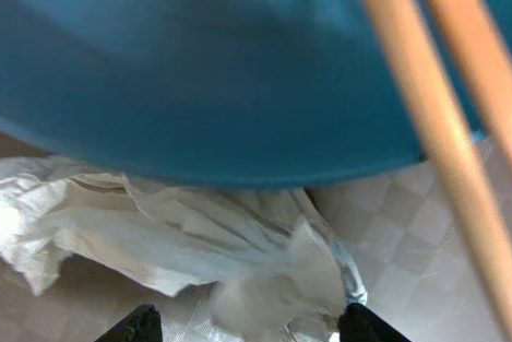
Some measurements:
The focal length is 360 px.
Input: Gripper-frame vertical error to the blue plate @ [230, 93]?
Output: 0.054 meters up
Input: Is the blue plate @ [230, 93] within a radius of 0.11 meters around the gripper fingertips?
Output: Yes
